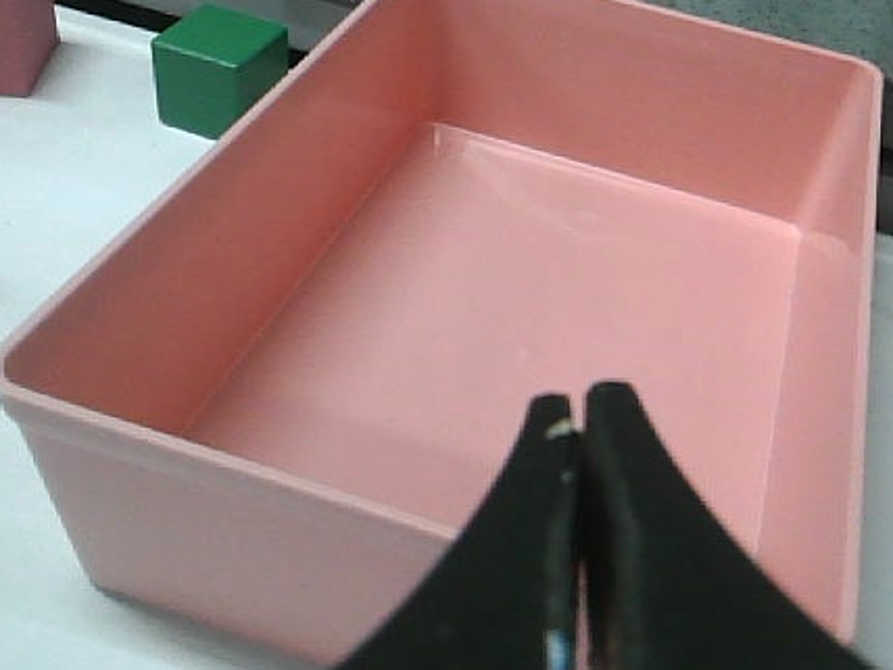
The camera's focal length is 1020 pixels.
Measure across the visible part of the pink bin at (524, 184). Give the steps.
Actual span ~ 25.3 cm
Opposite edges: (61, 291), (867, 329)
Span in pixels = sqrt((867 - 61)**2 + (329 - 291)**2) = 807 px
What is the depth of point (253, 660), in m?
0.33
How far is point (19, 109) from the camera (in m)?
0.53
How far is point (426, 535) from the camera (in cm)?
25.8
